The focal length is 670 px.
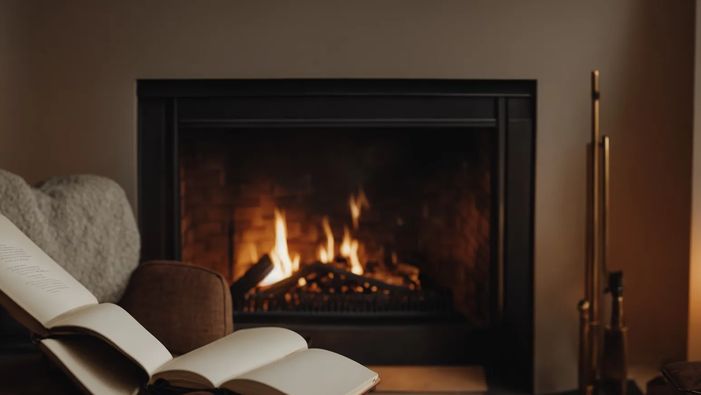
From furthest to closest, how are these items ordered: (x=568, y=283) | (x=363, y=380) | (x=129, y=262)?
(x=568, y=283) > (x=129, y=262) > (x=363, y=380)

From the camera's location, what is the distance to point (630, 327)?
88.8 inches

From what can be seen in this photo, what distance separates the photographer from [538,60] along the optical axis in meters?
2.16

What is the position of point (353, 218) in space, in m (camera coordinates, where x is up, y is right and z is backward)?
(-0.08, 0.01, -2.49)

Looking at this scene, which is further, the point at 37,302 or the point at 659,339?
the point at 659,339

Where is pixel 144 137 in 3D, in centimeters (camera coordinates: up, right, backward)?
(20, -68, -220)

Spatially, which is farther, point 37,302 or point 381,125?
point 381,125

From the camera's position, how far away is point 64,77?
7.10ft

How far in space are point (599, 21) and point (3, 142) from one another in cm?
198

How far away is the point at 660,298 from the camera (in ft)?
7.31

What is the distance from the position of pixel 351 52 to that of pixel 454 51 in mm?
329

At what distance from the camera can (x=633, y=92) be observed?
2.18 m

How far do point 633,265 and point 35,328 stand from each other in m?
1.83

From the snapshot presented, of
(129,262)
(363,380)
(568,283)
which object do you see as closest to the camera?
(363,380)

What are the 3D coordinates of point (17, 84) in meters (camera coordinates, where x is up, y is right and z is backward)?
(0.37, -1.08, -2.17)

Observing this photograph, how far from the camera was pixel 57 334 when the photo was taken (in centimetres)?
113

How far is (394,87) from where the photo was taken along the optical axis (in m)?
2.17

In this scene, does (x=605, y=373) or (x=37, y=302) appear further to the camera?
(x=605, y=373)

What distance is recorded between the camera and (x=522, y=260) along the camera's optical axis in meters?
2.22

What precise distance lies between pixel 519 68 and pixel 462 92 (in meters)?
0.20

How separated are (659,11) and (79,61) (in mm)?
1881

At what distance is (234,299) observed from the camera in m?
2.36

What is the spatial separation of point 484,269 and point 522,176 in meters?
0.37
